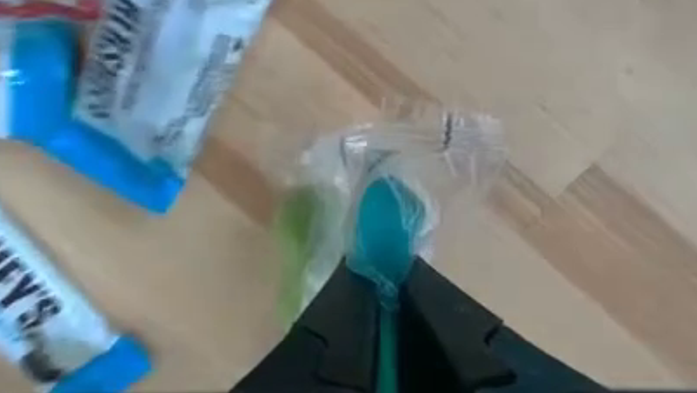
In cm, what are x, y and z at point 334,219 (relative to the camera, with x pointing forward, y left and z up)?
(14.1, 0.3, -0.6)

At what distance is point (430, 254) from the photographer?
15.2cm

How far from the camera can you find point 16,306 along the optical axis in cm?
15.1

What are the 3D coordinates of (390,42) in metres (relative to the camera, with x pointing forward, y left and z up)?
(0.134, -0.010, 0.037)

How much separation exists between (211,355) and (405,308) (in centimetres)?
9.8

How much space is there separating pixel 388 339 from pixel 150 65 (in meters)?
0.075

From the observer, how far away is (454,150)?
0.142 meters

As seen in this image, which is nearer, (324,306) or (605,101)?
(324,306)

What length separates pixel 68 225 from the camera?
152mm

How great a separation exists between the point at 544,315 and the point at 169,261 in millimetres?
104

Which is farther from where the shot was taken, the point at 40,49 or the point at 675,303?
the point at 675,303

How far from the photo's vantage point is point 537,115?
13.9cm

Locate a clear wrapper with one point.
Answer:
(381,223)

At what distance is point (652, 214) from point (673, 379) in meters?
0.052

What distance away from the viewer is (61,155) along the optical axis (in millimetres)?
138

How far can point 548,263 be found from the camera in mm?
152

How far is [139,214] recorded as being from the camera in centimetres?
15.0
